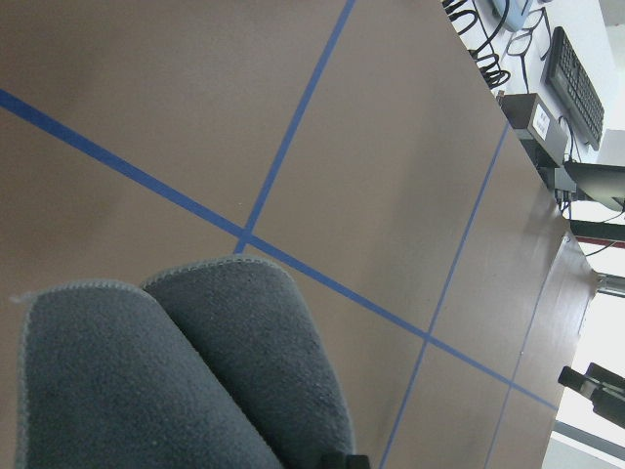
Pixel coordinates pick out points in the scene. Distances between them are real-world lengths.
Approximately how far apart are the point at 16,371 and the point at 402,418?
0.54 metres

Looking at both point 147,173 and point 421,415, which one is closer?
point 147,173

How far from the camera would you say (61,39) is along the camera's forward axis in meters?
0.31

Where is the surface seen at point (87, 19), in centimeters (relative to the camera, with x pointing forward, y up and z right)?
(32.1, 15.5, -16.0)

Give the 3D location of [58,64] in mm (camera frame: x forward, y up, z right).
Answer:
(313, 119, -176)

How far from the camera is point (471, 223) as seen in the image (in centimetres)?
75.1

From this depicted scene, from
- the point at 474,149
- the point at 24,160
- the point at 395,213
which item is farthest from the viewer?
the point at 474,149

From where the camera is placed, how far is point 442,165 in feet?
2.18

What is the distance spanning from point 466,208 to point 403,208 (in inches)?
6.71

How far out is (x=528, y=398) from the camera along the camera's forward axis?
42.19 inches

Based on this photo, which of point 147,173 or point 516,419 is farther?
point 516,419

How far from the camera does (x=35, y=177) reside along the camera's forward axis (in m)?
0.31

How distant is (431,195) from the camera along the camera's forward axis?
65.6cm

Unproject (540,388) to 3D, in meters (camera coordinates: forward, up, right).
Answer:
(1.122, -0.374, 0.563)

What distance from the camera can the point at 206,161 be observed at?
40.2cm

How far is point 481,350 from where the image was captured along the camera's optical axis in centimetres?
85.1

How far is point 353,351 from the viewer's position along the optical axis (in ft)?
1.92

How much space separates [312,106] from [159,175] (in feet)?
0.60

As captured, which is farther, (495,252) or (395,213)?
(495,252)

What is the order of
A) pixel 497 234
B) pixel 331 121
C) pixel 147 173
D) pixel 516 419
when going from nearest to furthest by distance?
pixel 147 173 → pixel 331 121 → pixel 497 234 → pixel 516 419

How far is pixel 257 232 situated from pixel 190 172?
9.3 centimetres

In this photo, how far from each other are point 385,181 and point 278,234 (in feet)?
0.59

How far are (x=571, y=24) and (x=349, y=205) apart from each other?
1021mm
